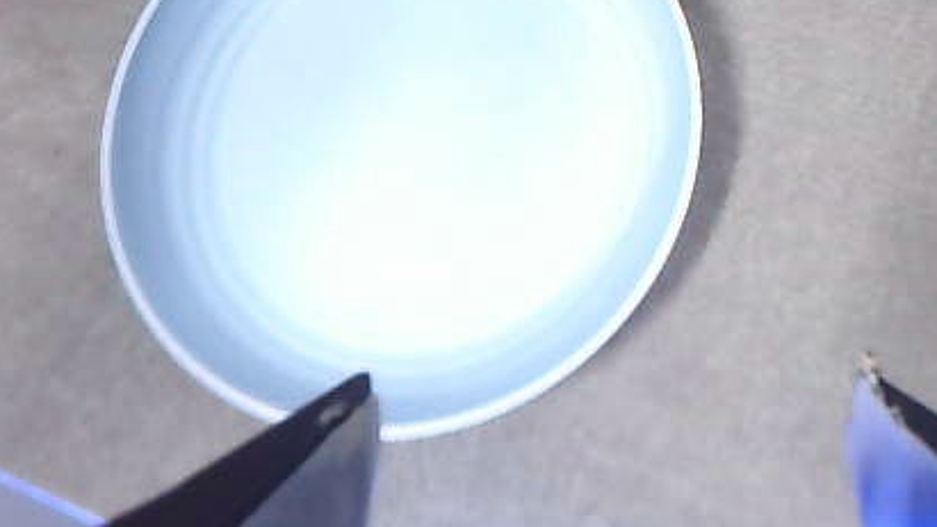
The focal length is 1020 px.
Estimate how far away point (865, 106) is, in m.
0.339
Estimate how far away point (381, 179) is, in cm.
35.4
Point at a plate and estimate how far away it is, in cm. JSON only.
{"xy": [402, 135], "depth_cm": 35.7}
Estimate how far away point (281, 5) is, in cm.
37.5
